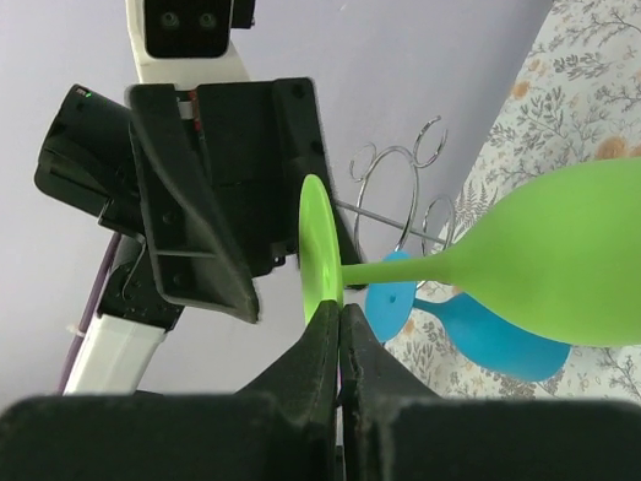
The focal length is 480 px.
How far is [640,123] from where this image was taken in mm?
493

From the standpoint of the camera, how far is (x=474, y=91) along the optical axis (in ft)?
2.565

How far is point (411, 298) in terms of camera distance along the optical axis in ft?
1.192

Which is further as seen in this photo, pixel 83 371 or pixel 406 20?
pixel 406 20

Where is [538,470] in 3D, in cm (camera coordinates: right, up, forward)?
(1.4, -1.5, 2.9)

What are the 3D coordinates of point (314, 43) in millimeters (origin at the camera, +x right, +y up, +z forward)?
(-8, 289, 711)

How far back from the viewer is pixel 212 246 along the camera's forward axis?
0.635 ft

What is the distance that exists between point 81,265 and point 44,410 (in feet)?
2.673

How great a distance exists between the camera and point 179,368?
86.6 cm

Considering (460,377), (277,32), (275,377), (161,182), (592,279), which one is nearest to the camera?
(275,377)

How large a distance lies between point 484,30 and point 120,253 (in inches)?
26.25

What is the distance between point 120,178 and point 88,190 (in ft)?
0.081

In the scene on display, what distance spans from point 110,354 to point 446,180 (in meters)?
0.616

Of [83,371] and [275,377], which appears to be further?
[83,371]

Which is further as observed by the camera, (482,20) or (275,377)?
(482,20)

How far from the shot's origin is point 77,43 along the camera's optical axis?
0.656 metres

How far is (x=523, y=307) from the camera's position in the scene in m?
0.175

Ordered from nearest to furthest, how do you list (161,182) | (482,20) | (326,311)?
(326,311) < (161,182) < (482,20)

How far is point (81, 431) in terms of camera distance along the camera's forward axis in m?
0.033

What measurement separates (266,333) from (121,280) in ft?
1.818

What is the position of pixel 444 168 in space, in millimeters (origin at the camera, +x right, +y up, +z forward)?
(213, 123, 819)

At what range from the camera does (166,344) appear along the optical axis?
2.767 feet
